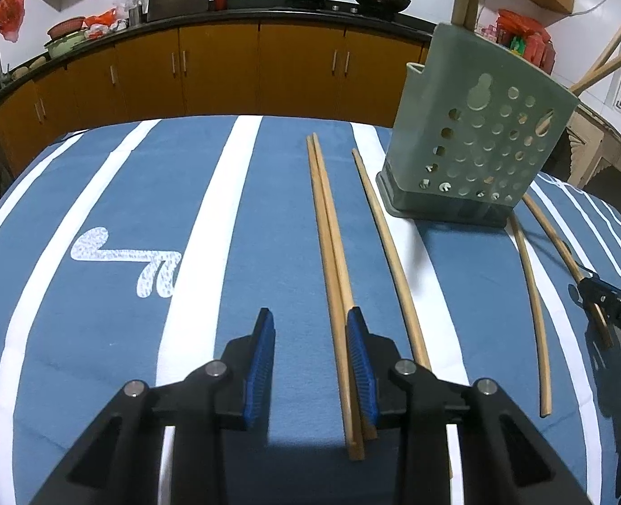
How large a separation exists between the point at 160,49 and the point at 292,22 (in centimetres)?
64.0

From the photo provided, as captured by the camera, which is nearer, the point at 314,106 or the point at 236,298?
the point at 236,298

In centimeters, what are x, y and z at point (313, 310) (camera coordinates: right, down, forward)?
(0.1, 3.1, 14.6)

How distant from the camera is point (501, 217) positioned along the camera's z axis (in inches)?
8.31

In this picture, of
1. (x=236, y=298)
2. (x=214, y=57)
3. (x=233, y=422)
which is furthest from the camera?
(x=214, y=57)

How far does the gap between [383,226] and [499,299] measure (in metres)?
0.101

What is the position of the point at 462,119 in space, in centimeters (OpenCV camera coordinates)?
(9.5, -8.3, 14.0)

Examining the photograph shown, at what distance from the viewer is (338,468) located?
0.093 meters

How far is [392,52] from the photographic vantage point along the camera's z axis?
1004mm

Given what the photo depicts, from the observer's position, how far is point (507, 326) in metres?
0.147

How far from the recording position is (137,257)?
0.503 ft

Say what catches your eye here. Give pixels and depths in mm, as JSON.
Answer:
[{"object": "single stick", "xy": [386, 243], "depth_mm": 179}, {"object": "dark counter carrying woks", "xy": [267, 13], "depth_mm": 857}]

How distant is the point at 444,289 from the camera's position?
6.43 inches

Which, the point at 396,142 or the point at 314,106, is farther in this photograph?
the point at 314,106

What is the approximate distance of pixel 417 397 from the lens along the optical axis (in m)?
0.063

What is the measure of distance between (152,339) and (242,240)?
0.083 m

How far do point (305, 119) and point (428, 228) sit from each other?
0.648 ft

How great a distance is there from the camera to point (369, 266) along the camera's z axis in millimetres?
170
